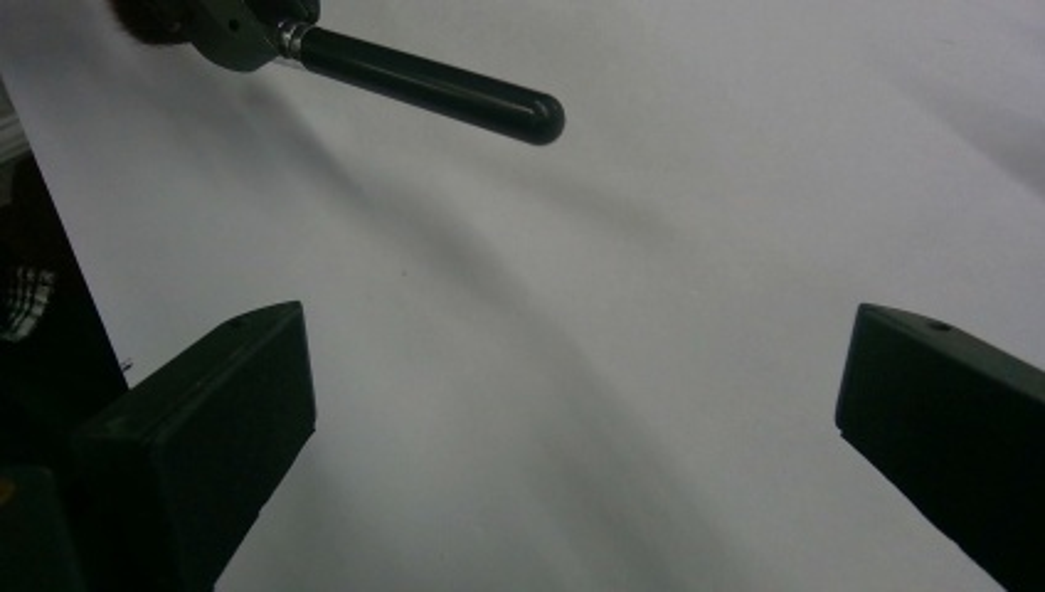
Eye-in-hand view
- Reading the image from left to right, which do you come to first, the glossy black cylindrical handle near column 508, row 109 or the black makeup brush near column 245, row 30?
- The black makeup brush.
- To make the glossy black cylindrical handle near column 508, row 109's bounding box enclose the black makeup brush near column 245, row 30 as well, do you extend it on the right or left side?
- Left.
